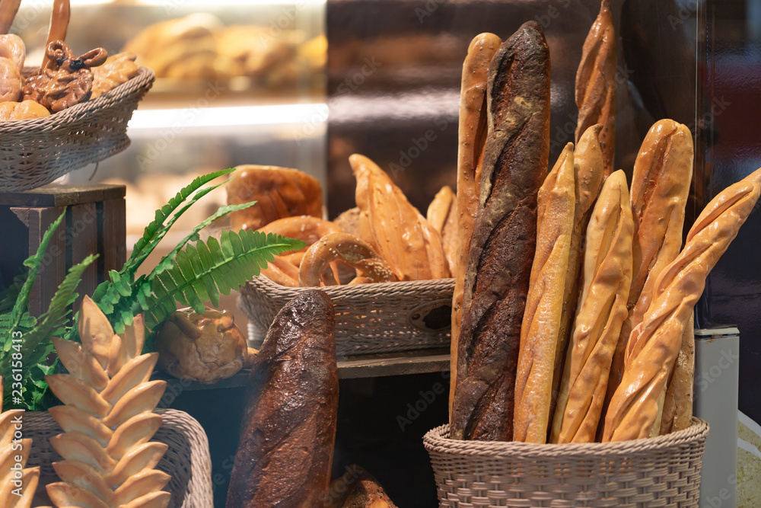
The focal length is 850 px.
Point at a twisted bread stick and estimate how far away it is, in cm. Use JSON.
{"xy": [470, 174], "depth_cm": 104.9}
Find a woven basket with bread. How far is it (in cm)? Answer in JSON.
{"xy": [353, 257], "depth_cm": 116.0}
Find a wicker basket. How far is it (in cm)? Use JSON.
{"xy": [367, 314], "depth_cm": 112.1}
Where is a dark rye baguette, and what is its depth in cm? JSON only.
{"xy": [501, 238], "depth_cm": 96.2}
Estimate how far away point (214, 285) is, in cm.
96.5
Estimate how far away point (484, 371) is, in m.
0.953
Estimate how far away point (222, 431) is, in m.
1.092
